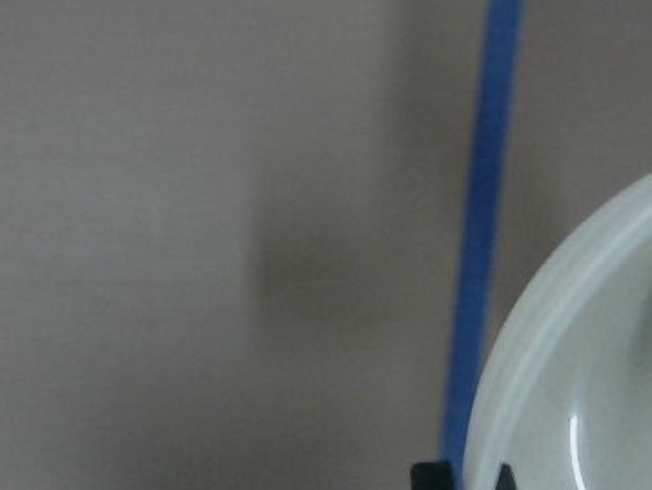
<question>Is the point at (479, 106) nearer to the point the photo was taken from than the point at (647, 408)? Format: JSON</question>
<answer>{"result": false}</answer>
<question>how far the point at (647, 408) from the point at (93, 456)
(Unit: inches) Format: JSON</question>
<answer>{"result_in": 5.8}</answer>
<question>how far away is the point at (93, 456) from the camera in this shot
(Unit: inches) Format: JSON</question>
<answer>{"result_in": 9.4}</answer>
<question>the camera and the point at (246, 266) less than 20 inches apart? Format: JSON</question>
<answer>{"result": true}</answer>
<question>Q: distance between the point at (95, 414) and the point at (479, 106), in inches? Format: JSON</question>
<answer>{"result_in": 5.4}</answer>
